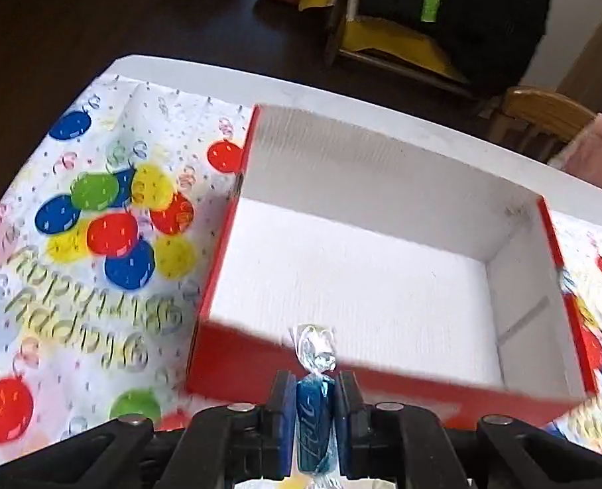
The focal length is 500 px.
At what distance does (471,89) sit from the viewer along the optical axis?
2.033 metres

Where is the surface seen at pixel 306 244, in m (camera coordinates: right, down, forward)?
(0.005, 0.000, 0.452)

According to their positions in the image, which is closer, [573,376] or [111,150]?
[573,376]

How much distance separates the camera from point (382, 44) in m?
1.949

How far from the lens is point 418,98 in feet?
6.953

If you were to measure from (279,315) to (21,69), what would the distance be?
5.708 feet

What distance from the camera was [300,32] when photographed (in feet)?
7.399

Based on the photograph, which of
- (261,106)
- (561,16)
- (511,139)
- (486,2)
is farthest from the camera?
(561,16)

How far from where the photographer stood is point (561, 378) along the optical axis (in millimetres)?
333

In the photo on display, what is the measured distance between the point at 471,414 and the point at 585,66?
7.670 ft

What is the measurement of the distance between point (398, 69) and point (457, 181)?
1768 mm

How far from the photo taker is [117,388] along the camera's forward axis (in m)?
0.319

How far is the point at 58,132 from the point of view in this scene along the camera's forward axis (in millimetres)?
454

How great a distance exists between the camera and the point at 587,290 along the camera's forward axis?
53.3 cm

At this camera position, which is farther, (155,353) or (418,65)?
(418,65)

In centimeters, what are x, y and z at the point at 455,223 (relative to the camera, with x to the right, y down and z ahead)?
(15.2, -2.1, 47.2)

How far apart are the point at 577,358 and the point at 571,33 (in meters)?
2.167
